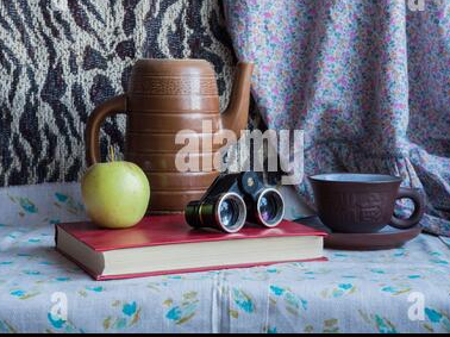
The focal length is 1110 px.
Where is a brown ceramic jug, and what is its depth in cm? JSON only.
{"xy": [168, 116], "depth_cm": 128.6}
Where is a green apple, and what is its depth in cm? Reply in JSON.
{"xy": [116, 194], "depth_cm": 118.4}
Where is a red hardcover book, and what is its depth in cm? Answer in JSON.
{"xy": [181, 248], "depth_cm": 112.8}
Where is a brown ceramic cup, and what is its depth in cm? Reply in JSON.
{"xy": [362, 201], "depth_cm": 123.2}
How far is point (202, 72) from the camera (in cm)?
129.9
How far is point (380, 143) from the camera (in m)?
1.39
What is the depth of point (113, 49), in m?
1.39
